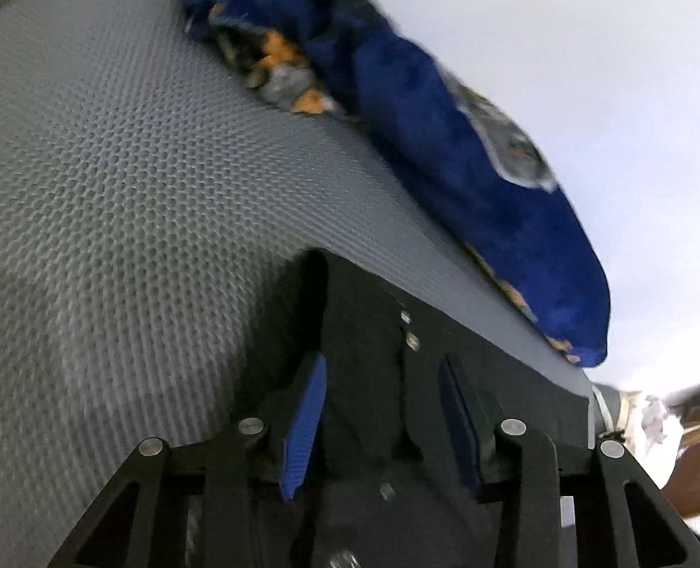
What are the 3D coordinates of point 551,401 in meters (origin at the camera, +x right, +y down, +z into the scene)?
(0.301, 0.182, 0.436)

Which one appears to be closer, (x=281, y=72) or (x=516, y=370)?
(x=281, y=72)

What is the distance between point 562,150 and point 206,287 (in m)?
0.376

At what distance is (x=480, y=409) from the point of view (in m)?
0.081

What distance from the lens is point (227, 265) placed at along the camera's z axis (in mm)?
161

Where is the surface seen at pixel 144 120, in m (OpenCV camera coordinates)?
(-0.108, -0.082, 0.140)

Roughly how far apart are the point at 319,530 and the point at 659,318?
0.817 metres

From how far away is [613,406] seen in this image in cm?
85.2

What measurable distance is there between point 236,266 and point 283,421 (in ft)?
0.333

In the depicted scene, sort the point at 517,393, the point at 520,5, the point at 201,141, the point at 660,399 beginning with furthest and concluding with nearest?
the point at 660,399 > the point at 517,393 > the point at 520,5 > the point at 201,141

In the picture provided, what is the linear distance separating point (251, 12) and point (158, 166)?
10.8 centimetres

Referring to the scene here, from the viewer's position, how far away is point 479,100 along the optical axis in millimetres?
243

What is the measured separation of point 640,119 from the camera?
9.60 inches

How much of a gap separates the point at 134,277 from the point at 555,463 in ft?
0.521

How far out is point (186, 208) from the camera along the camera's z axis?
0.151 metres

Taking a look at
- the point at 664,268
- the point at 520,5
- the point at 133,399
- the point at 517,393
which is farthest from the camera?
the point at 664,268

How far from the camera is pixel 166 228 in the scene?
0.142 meters

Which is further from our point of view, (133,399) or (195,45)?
(195,45)

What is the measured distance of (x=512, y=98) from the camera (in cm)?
27.8

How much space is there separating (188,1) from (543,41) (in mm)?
294

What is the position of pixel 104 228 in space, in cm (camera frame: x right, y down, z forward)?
(-10.7, -2.2, 12.0)

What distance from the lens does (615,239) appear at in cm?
40.2

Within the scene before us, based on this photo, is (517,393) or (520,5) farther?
(517,393)
